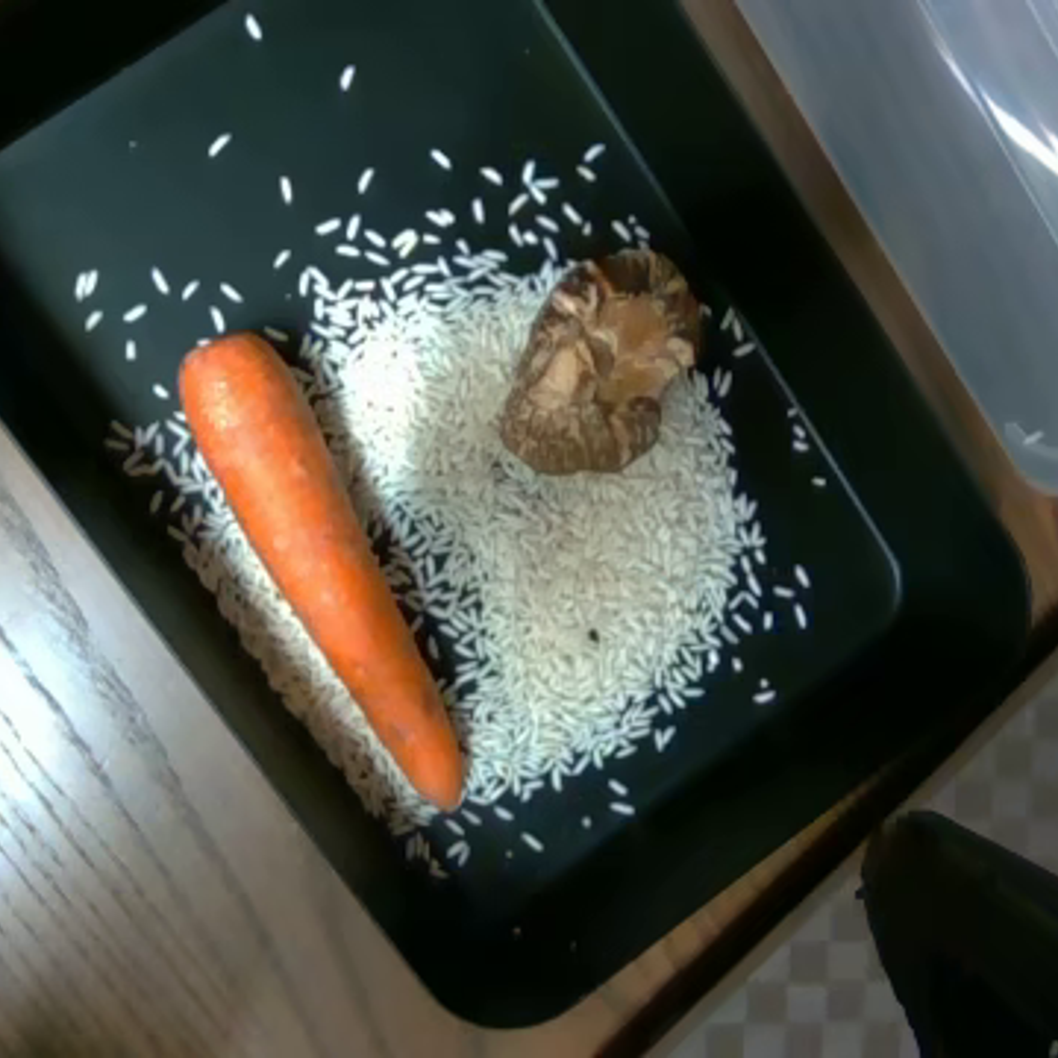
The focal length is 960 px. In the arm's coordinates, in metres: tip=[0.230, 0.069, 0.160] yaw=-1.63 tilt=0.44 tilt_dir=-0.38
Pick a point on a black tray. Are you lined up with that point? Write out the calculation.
Black tray: at (66, 148)
Where the gripper would land: (333, 641)
Offset right in the picture ~ -0.069 m
Offset up in the picture ~ 0.126 m
Picture right, in the arm's axes = (cos(yaw), sin(yaw)) = (cos(-1.63), sin(-1.63)) = (-0.059, -0.998)
Picture up, in the arm's axes = (-sin(yaw), cos(yaw)) = (0.998, -0.059)
Move = offset right * picture right + offset up * picture up = -0.069 * (-0.059, -0.998) + 0.126 * (0.998, -0.059) = (0.130, 0.061) m
New position = tip + move = (0.230, 0.069) + (0.130, 0.061) = (0.360, 0.130) m
Length of the move = sqrt(0.130**2 + 0.061**2) = 0.144 m
Lined up (within 0.02 m)? 0.144 >= 0.02, so no
